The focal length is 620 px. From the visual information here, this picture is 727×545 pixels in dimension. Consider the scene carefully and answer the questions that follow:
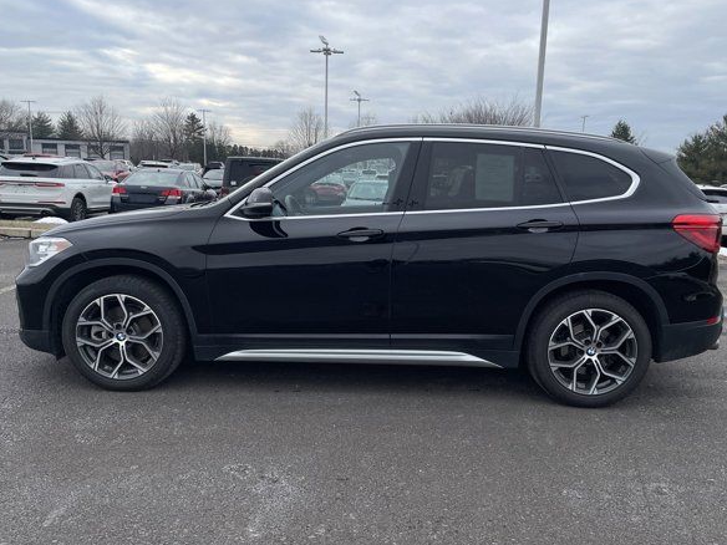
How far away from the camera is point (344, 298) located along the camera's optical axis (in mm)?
4157

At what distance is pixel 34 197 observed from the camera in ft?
45.6

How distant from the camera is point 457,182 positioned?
4173mm

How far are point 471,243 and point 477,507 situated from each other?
5.65ft

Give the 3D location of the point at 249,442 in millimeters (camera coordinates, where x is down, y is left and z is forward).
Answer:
(995, 667, 3632)

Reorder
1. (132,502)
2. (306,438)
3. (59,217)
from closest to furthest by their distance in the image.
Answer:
(132,502), (306,438), (59,217)

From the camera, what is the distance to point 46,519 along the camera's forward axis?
2.82m

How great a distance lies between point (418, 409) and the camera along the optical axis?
414cm

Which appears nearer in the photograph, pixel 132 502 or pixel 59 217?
pixel 132 502

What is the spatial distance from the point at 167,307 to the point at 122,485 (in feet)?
4.65

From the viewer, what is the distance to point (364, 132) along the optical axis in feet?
14.2

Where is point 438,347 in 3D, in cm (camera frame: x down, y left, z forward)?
(51, -51, 420)

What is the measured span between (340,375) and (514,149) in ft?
6.90

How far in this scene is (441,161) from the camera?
4.19 m

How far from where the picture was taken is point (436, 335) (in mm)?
4202

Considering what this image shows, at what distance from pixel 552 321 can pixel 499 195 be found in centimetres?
91

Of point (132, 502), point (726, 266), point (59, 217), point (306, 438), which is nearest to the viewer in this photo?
point (132, 502)

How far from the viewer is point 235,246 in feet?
13.7

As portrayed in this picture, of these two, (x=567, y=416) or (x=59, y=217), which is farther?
(x=59, y=217)

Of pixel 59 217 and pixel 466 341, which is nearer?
pixel 466 341

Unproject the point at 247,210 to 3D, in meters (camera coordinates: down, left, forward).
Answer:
(-0.41, 0.77, 4.11)

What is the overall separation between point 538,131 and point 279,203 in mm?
1878

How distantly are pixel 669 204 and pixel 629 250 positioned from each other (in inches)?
16.4
